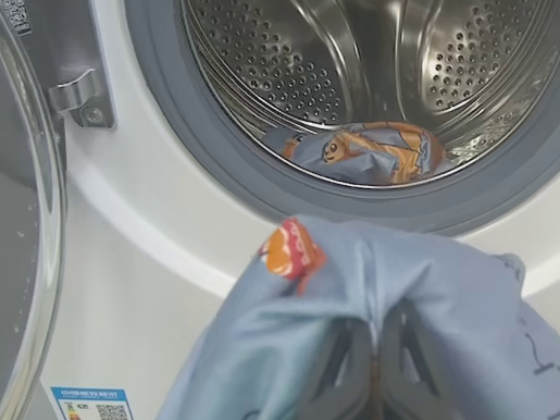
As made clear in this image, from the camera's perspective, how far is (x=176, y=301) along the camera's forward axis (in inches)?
17.76

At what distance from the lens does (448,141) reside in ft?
1.659

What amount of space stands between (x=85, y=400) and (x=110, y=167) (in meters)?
0.244

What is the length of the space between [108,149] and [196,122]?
0.065 meters

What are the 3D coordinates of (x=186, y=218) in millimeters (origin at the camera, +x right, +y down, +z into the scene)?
(-69, 6, 429)

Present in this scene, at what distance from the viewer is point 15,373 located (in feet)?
0.804

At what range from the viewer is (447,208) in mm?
412

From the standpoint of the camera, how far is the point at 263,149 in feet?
1.528

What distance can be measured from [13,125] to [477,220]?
323 millimetres

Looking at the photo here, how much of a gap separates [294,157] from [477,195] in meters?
0.179

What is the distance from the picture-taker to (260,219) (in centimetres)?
42.7

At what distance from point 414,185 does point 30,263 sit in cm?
31.0

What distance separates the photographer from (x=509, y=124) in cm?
43.6

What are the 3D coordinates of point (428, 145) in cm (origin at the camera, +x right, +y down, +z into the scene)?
(14.3, -6.3, 50.0)

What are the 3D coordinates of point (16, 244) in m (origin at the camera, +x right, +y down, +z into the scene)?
(-0.109, 0.015, 0.250)

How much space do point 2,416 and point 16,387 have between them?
1.2 centimetres

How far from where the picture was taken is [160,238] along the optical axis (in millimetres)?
434

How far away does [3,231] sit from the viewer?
25.3 cm
